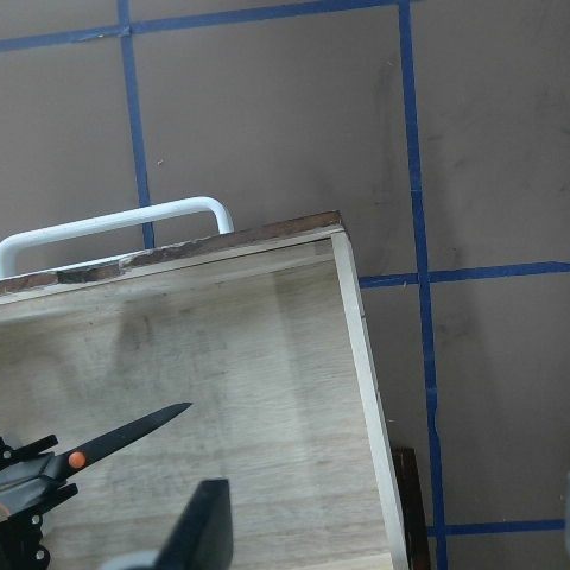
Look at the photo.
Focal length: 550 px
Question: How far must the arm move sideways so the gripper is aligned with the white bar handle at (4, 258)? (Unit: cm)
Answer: Left by 25.1 cm.

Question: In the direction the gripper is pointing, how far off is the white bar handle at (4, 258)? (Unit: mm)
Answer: Around 216 mm.

